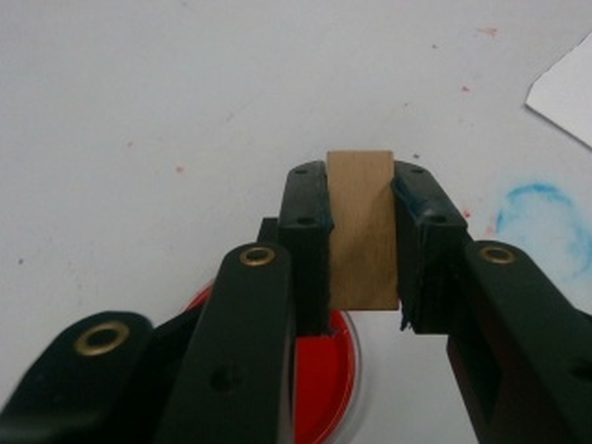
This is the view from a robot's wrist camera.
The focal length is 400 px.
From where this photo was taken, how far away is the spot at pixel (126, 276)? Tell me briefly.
19.2 centimeters, roughly.
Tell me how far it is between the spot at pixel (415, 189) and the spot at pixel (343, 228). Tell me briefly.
Around 2.0 centimeters, point to point.
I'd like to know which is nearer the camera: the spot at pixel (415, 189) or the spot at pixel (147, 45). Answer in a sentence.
Pretty sure it's the spot at pixel (415, 189).
